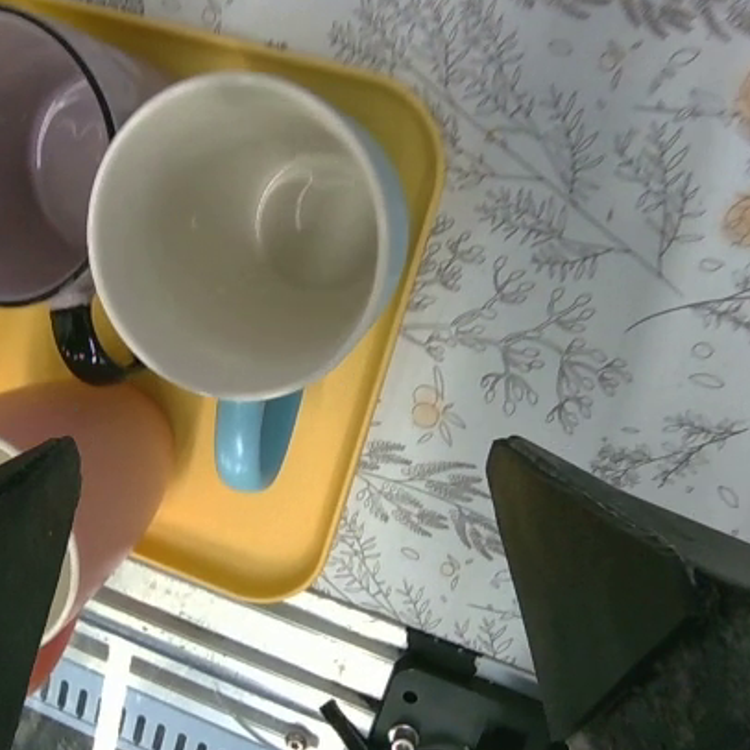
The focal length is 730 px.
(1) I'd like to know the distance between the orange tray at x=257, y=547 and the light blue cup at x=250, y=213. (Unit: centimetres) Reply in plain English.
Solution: I'd say 14.5cm.
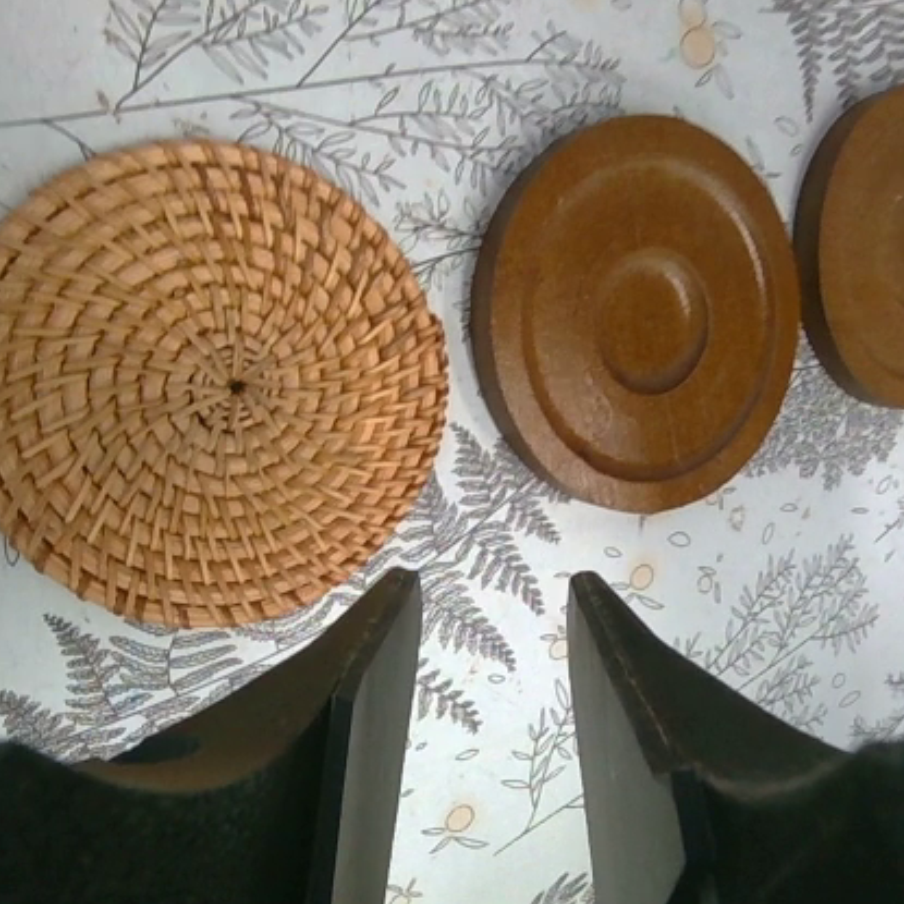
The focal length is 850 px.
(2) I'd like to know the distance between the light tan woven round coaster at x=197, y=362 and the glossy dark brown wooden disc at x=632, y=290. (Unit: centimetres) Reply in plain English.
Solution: I'd say 11.8cm.
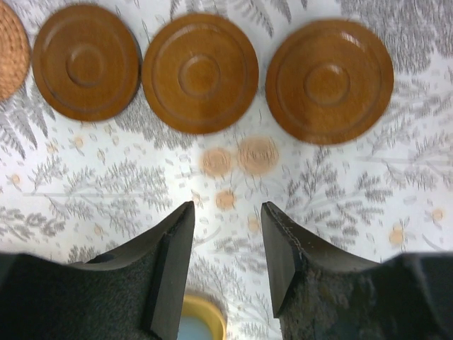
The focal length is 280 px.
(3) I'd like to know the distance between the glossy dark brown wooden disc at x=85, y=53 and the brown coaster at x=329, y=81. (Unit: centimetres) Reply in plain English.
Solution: I'd say 23.1cm.
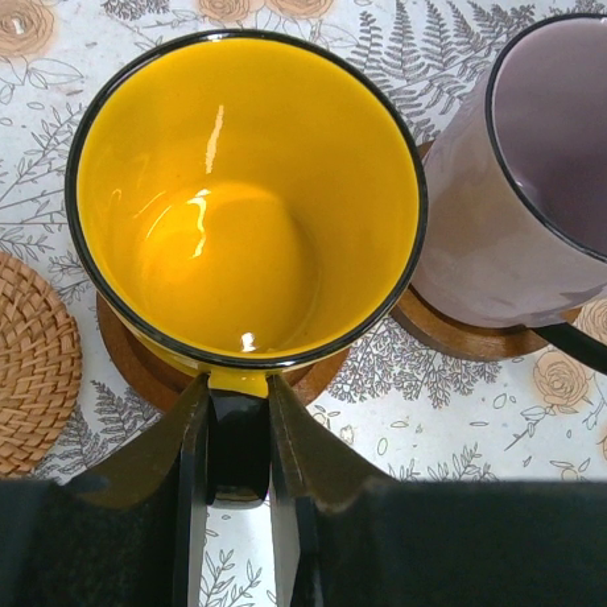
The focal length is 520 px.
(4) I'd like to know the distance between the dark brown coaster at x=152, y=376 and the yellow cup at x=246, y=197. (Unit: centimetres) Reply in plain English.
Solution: I'd say 7.8cm.
